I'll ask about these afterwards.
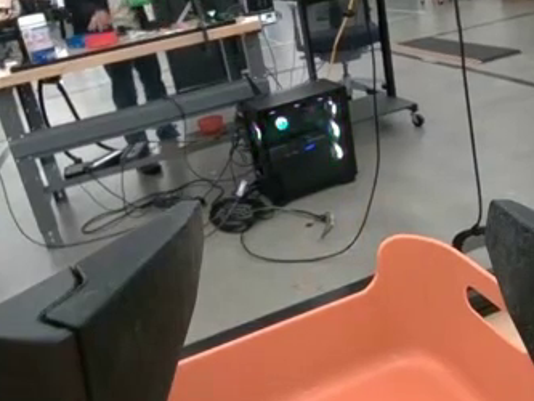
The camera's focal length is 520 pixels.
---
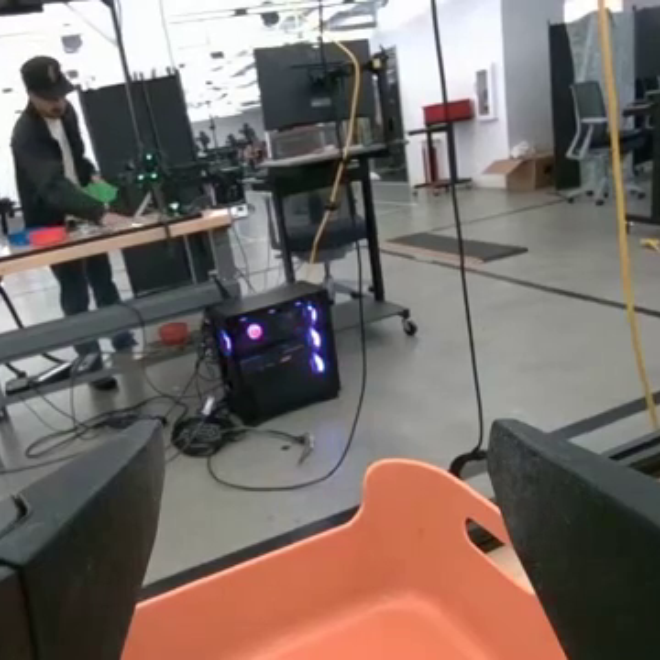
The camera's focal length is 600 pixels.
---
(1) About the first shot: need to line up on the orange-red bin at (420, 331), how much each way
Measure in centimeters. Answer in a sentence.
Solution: I'd say 6.4 cm to the right and 16.4 cm down.
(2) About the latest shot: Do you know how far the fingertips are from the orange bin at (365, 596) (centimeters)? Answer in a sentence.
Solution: Distance is 23.8 cm.
